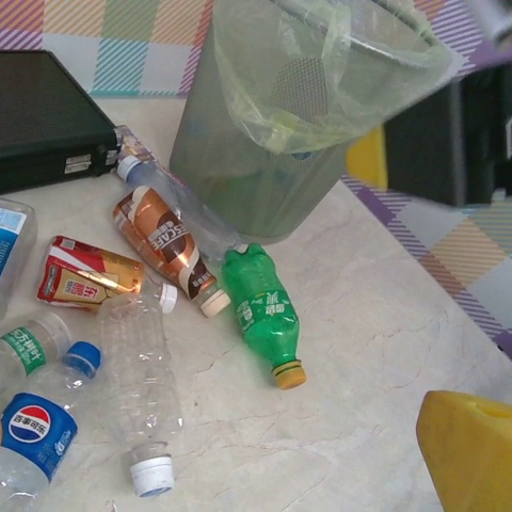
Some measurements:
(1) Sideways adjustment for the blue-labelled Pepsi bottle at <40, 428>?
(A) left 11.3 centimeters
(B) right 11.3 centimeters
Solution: (A)
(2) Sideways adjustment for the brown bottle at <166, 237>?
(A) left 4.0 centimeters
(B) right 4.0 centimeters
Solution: (A)
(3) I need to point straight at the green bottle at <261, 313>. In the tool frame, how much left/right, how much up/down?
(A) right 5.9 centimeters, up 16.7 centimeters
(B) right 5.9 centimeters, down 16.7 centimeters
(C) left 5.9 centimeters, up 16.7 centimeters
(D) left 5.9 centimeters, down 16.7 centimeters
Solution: (B)
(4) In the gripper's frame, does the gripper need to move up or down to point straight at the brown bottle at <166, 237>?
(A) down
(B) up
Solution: (A)
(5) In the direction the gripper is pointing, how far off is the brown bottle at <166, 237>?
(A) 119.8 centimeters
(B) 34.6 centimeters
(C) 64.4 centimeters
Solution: (B)
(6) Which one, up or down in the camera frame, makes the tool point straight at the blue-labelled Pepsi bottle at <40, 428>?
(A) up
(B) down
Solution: (B)
